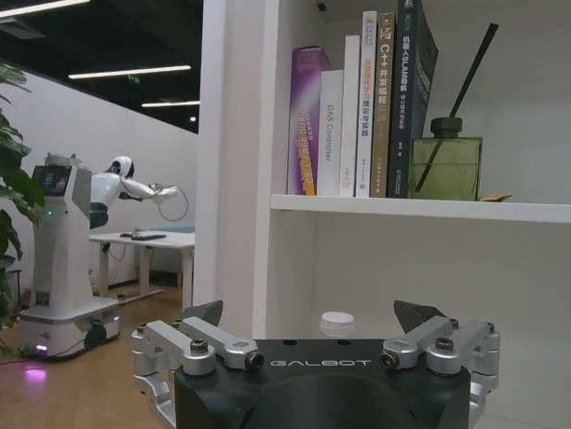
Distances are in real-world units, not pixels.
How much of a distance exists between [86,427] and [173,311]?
170.9cm

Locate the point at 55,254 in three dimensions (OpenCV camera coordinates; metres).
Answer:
(-1.455, 0.251, 2.306)

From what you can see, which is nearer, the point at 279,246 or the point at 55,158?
the point at 279,246

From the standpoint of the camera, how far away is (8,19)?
17.650 ft

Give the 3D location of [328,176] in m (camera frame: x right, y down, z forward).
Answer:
(0.056, -0.050, 0.484)

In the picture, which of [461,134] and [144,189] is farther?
[144,189]

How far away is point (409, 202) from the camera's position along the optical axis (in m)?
0.404

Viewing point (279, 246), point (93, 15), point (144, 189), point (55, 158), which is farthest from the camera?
point (93, 15)

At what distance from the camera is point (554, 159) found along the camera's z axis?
55.3 centimetres

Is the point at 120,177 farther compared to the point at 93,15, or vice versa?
the point at 93,15

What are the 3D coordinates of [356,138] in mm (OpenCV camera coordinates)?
(90, -97, 468)

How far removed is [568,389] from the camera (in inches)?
21.69

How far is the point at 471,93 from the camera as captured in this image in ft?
1.934

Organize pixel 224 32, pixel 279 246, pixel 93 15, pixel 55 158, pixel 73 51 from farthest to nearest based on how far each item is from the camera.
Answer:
1. pixel 73 51
2. pixel 93 15
3. pixel 55 158
4. pixel 224 32
5. pixel 279 246

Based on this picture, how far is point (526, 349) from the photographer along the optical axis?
0.568m

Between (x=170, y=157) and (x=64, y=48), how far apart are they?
3.165 metres

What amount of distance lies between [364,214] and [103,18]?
246.46 inches

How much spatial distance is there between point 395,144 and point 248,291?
0.418 m

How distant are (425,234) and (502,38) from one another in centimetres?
33.1

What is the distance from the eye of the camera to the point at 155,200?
107.80 inches

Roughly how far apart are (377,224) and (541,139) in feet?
0.922

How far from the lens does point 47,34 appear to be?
5.694 meters

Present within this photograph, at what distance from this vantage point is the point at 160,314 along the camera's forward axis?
10.759 feet
